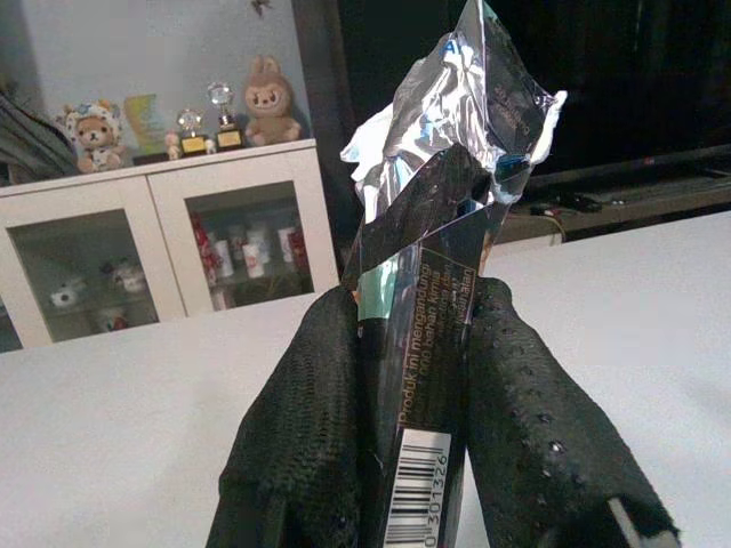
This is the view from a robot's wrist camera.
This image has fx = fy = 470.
Please tell me whether pixel (450, 394) or pixel (19, 273) is farther from the camera.

pixel (19, 273)

Determine the distance from the wrapper at (440, 287) to pixel (183, 140). Answer in mm.

1175 mm

Check whether the wrapper at (440, 287) lies at a greater depth than pixel (271, 250). (Y/N)

N

distance from camera to pixel (471, 379)? Answer in mm.

75 mm

pixel (430, 239) further from lens than pixel (268, 196)
(Y/N)

N

What distance is pixel (183, 140) from the camera at? Answer in mm.

1112 mm

